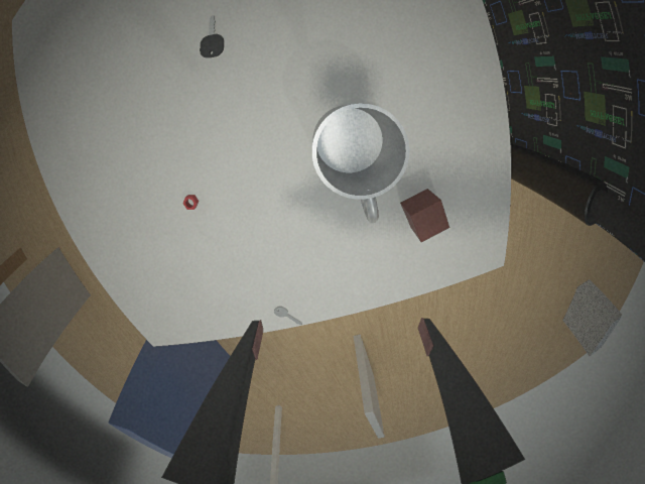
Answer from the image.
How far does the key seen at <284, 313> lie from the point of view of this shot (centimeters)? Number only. 35.6
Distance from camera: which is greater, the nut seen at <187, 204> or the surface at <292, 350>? surface at <292, 350>
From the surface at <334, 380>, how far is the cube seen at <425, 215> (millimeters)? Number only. 1985
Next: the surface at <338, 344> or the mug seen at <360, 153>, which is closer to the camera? mug seen at <360, 153>
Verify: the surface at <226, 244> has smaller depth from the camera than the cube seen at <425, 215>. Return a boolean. false
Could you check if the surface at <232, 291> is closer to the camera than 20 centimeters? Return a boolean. false
